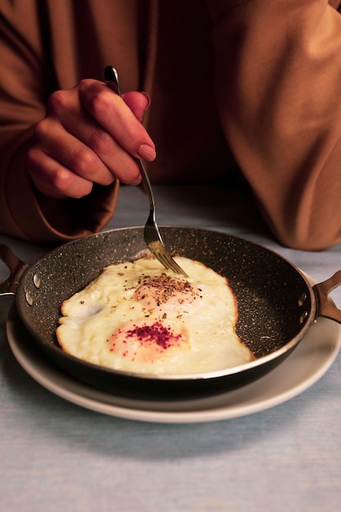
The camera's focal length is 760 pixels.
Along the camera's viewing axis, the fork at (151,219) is 54.4 centimeters out.
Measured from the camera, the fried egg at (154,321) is 48.4 centimeters away.
